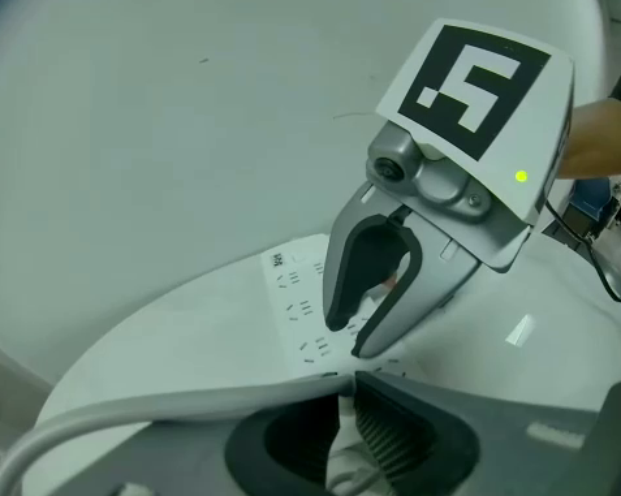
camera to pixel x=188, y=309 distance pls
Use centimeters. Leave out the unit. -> 23.8
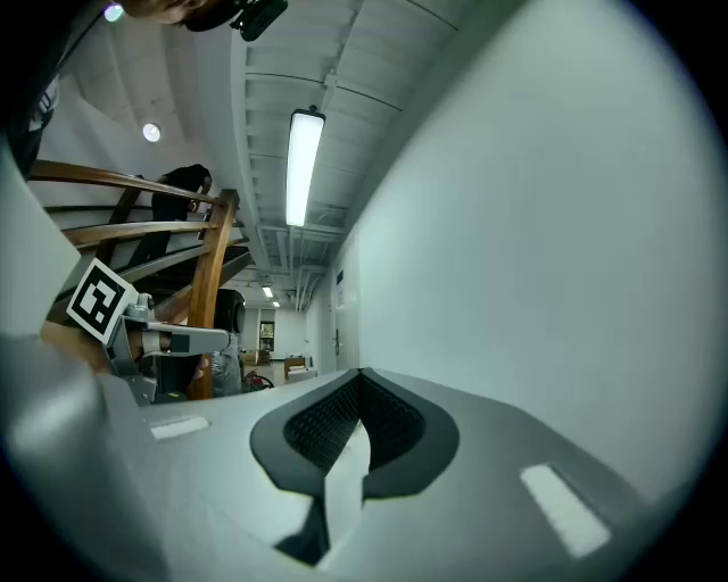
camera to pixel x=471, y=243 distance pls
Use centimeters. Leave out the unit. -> 50.6
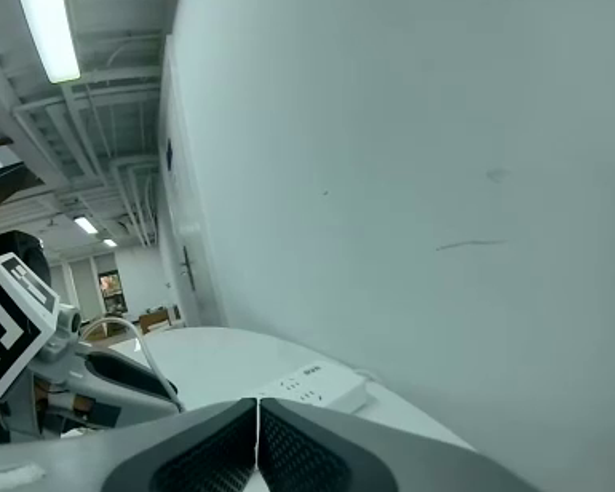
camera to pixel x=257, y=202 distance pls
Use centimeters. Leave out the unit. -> 48.7
